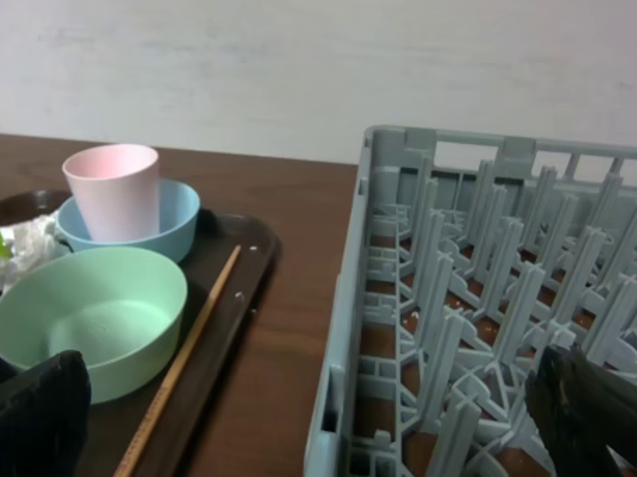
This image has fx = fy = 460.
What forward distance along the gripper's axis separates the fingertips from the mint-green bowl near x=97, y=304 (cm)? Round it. 21
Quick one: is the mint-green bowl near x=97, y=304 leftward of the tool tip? yes
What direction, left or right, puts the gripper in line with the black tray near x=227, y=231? left
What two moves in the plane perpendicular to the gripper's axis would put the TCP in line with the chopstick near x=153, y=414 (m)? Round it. left: 0.09; down: 0.14
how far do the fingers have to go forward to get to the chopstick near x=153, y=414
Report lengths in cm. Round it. 12
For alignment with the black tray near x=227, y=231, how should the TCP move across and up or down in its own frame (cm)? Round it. left: 8; down: 12
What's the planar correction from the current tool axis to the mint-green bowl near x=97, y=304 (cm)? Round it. left: 16; down: 12
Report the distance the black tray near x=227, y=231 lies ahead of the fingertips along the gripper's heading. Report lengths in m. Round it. 0.33
